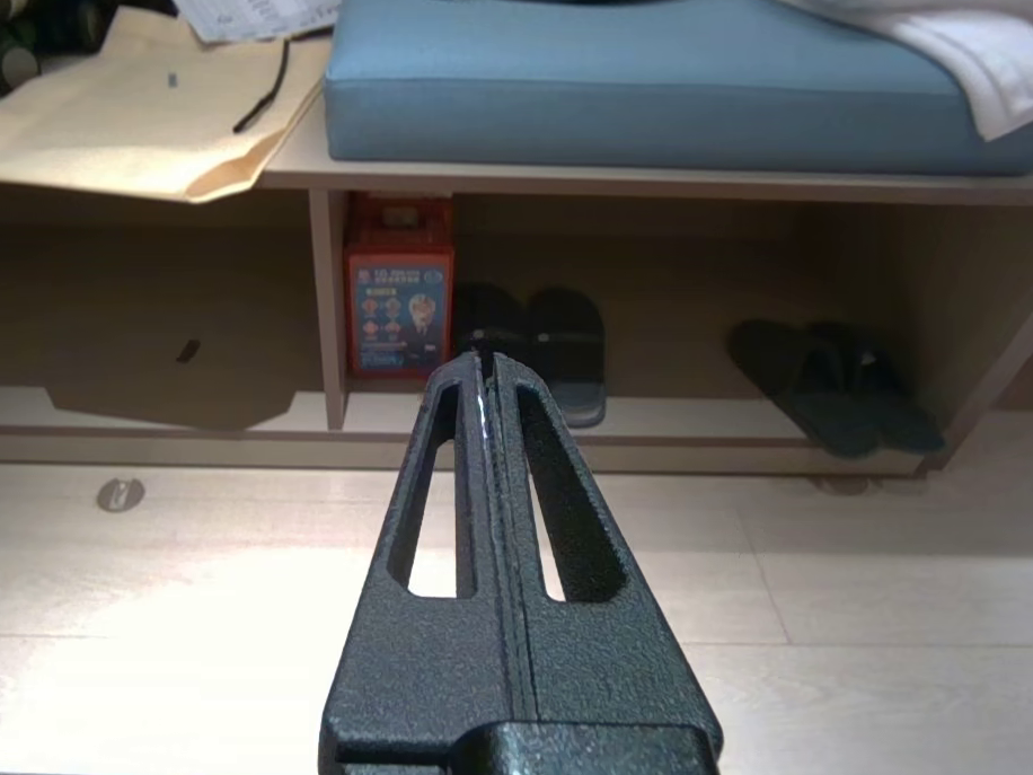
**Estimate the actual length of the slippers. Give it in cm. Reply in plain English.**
Taking its longest dimension, the slippers measure about 26.5 centimetres.

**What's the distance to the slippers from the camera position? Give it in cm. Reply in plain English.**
The distance between the camera and the slippers comes out to 98.2 centimetres.

